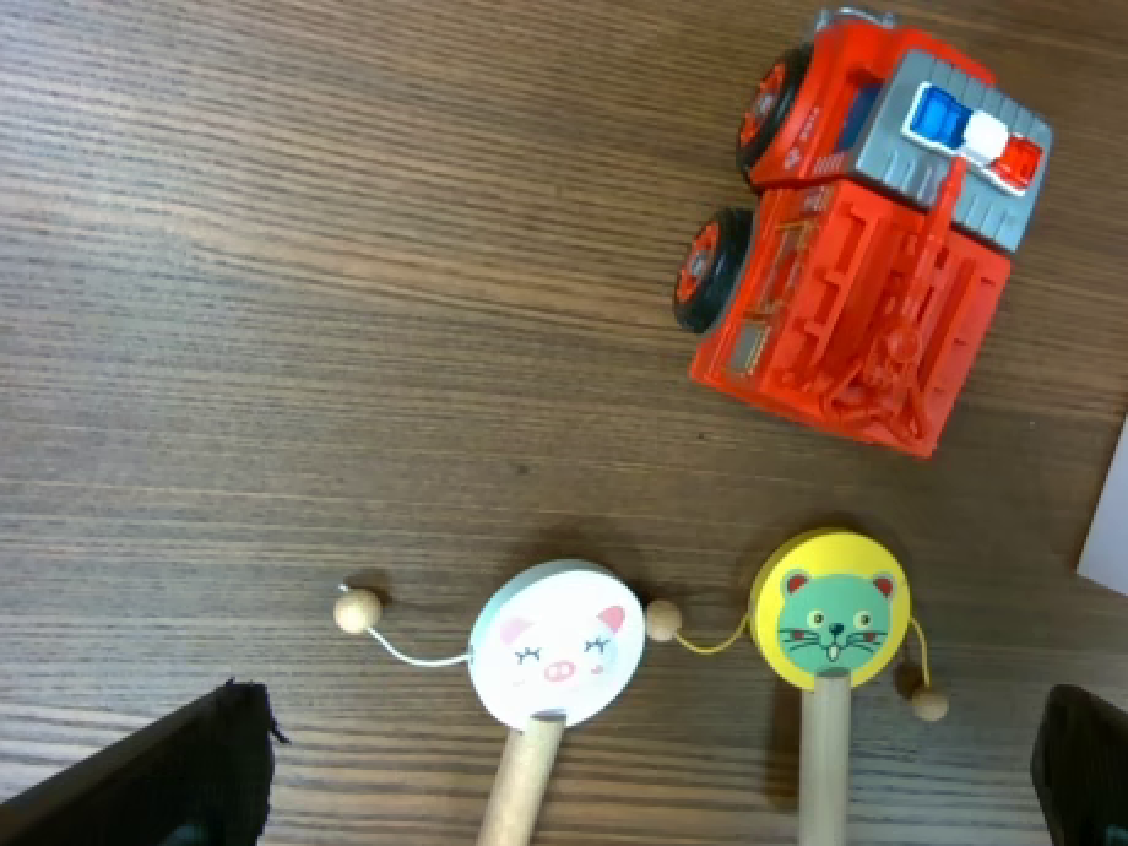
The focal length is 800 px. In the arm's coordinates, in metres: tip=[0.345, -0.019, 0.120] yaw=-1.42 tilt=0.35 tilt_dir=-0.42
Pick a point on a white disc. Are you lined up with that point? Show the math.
White disc: at (562, 624)
Spot straight below the gripper: (565, 486)
Gap right in the picture ≈ -0.002 m
Gap up in the picture ≈ -0.034 m
Picture right, in the arm's axes = (cos(yaw), sin(yaw)) = (cos(-1.42), sin(-1.42)) = (0.150, -0.989)
Picture up, in the arm's axes = (-sin(yaw), cos(yaw)) = (0.989, 0.150)
Move = gap right · picture right + gap up · picture up = -0.002 · (0.150, -0.989) + (-0.034) · (0.989, 0.150) = (-0.034, -0.003) m
New position = tip + move = (0.345, -0.019) + (-0.034, -0.003) = (0.311, -0.022) m
Distance to move = √((-0.034)² + (-0.003)²) = 0.034 m
Lined up (within 0.02 m)? 0.034 ≥ 0.02, so no
